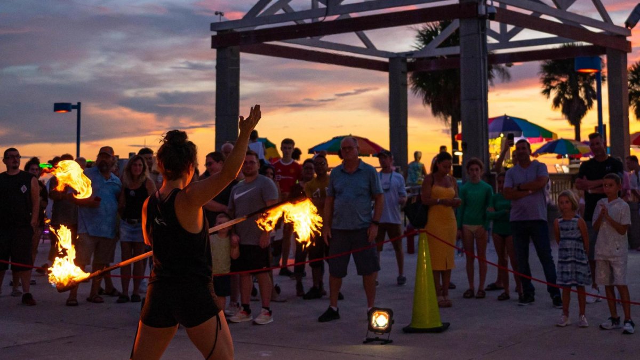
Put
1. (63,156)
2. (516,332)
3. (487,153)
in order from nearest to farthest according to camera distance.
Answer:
(516,332), (63,156), (487,153)

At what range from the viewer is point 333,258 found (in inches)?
344

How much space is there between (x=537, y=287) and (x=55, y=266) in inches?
292

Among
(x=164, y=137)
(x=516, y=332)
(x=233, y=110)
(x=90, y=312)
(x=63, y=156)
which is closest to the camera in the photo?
(x=164, y=137)

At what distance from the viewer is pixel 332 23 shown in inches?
641

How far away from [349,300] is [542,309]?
2280 millimetres

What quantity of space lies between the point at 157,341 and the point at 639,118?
54.9 meters

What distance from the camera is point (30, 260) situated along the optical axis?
10336 millimetres

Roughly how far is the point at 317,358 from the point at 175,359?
1.17m

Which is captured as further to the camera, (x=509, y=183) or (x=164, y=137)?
(x=509, y=183)

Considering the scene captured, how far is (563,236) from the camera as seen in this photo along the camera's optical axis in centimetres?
847

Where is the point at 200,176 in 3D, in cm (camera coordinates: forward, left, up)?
(1028, 148, 4)

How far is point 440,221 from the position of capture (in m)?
9.58

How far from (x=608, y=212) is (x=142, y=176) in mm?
5304

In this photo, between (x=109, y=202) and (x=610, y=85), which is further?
(x=610, y=85)

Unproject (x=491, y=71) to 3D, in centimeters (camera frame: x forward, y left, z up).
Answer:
(4609, -953, 601)

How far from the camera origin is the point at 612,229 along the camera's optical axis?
816 centimetres

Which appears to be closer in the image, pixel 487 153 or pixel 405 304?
pixel 405 304

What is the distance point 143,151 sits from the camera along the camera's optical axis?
10758mm

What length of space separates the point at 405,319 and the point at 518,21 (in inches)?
344

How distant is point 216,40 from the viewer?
17.6m

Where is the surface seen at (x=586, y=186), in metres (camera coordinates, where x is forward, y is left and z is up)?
(9.52, -3.06, -0.08)

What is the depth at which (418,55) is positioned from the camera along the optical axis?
22.5m
